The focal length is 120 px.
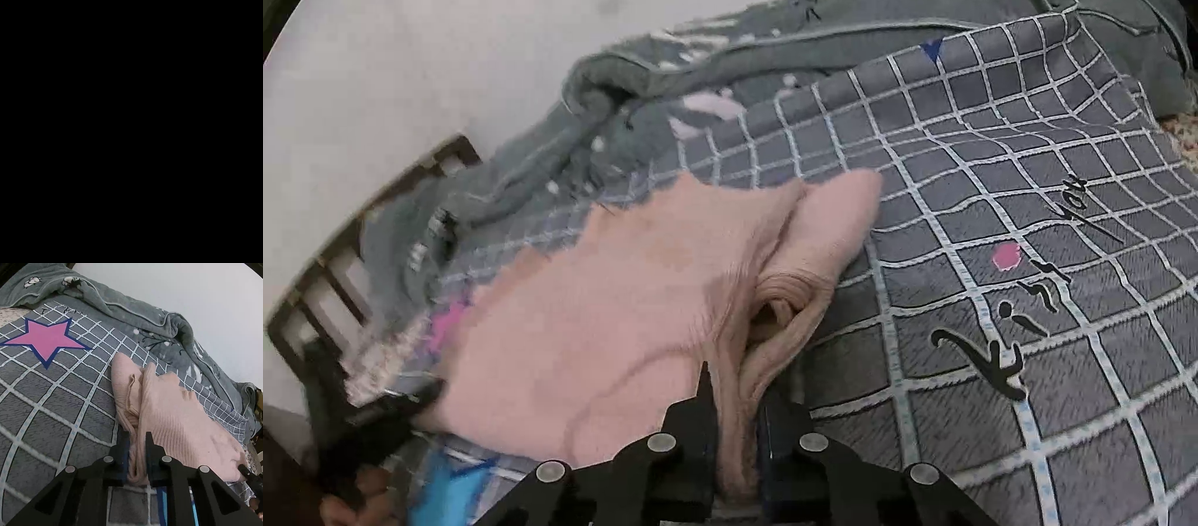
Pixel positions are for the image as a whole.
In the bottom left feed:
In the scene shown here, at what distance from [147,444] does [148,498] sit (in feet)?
0.190

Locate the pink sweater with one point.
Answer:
[179,421]

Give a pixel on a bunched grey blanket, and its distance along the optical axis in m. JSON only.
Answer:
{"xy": [158, 329], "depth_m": 0.376}

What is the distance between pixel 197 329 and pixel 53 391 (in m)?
0.852

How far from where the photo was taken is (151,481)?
0.201 ft

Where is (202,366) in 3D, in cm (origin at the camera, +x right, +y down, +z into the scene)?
(28.3, -11.7, 43.5)

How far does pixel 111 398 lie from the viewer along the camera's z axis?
17.0 cm

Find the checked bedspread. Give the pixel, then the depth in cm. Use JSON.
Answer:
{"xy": [37, 405], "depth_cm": 9.2}

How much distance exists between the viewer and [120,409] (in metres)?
0.146

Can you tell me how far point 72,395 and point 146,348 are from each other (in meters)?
0.323

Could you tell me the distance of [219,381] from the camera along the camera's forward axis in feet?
1.516

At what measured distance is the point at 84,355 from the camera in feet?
0.668

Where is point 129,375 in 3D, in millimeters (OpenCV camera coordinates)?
(-4, -28, 185)

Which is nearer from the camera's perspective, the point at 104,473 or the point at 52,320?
the point at 104,473

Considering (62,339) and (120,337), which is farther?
(120,337)

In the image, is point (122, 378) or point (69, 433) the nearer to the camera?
point (69, 433)

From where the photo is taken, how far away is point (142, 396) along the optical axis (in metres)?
0.155

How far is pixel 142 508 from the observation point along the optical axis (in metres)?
0.076

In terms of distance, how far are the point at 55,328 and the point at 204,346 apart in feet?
2.769

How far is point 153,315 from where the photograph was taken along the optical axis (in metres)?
0.382
